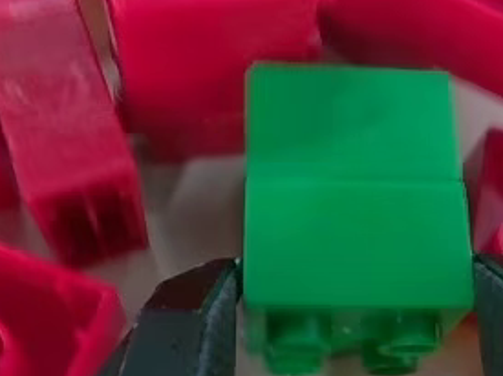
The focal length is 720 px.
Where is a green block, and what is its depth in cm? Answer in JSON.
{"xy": [324, 121], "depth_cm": 10.1}
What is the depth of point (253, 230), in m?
0.094
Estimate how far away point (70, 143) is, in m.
0.100
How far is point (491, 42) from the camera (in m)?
0.113
